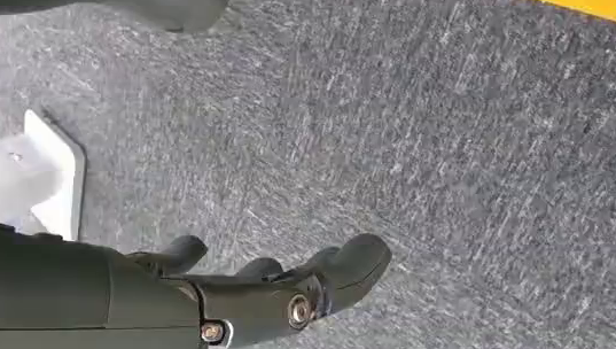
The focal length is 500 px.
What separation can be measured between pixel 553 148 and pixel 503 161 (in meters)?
0.05

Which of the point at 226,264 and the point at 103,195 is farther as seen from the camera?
the point at 103,195

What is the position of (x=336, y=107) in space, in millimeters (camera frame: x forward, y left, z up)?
(723, -38, 94)

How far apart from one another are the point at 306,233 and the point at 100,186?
65.0cm

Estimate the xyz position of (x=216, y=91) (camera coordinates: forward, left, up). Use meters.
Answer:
(0.875, 0.164, 0.146)

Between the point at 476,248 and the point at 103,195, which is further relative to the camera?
the point at 103,195

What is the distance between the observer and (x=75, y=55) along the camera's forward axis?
45.54 inches

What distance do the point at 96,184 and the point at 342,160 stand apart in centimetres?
74.4

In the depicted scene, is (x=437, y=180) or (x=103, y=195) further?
(x=103, y=195)

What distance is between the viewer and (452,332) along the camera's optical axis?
0.67m

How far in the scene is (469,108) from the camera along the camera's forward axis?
61.0 centimetres

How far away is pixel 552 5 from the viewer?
54.3 cm

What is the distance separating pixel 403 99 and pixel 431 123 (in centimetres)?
5.0

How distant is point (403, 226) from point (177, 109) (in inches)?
19.82

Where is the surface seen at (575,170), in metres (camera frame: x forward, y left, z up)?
(0.551, -0.277, 0.003)

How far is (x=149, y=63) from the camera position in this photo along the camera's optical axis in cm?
98.2

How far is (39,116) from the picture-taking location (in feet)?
4.24

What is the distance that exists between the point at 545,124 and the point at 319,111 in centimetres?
30.0

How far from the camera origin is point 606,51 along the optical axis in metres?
0.52

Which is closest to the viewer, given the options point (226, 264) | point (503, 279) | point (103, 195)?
point (503, 279)

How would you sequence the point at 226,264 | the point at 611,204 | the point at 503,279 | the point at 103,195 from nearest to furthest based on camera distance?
1. the point at 611,204
2. the point at 503,279
3. the point at 226,264
4. the point at 103,195

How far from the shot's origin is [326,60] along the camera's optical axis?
0.72 m

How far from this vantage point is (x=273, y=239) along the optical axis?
844 millimetres
